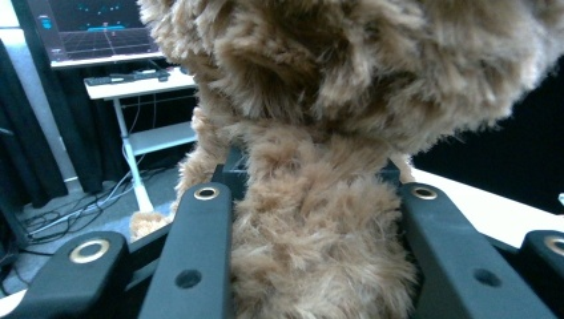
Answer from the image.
Prompt: Compute the depth of the teddy bear seen at <319, 225> in camera coordinates. Report lengths in centimeters.
Response: 7.3 centimetres

